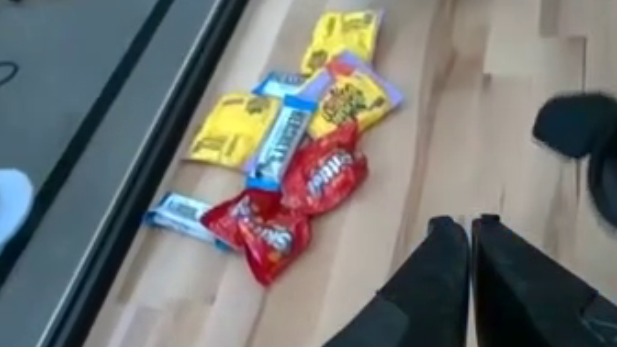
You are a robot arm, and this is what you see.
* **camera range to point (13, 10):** 249.3cm.
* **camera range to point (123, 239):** 53.1cm.
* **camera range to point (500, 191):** 43.8cm.
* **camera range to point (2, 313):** 168.6cm.
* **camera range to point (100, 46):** 217.9cm.
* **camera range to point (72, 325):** 49.6cm.
